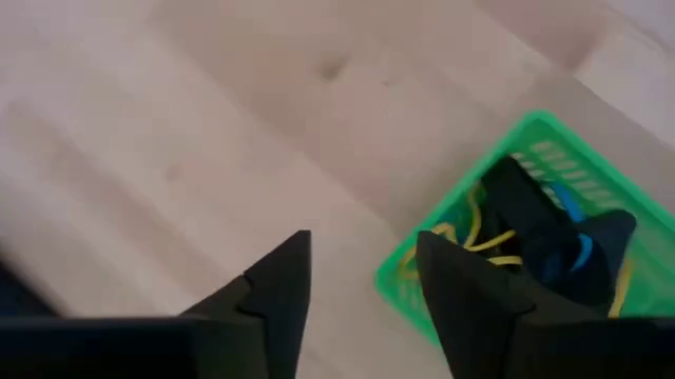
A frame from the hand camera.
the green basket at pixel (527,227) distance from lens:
17.2 centimeters
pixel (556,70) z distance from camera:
20.9 centimeters
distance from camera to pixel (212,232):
22.7 centimeters
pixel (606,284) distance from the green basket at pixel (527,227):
3.9 centimeters
